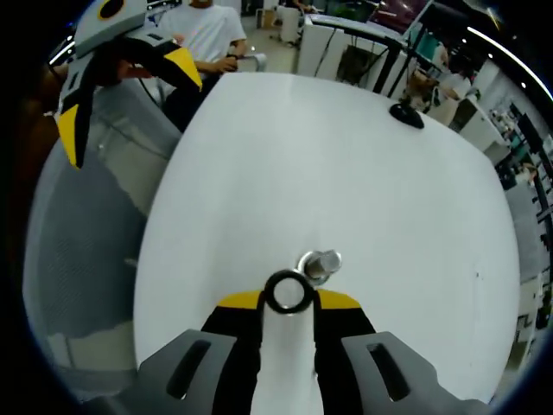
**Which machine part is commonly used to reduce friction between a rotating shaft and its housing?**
A bearing.

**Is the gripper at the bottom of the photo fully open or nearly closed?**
Nearly closed.

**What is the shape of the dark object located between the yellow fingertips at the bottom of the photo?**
It is shaped like a circular ring.

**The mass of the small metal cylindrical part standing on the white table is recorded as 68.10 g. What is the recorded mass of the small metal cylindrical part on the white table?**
The recorded mass of the part is 68.10 g.

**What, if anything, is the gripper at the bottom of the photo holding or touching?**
It appears to be holding a small dark ring between its yellow fingertips.

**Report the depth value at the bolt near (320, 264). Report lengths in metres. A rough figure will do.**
Approximately 0.13 metres.

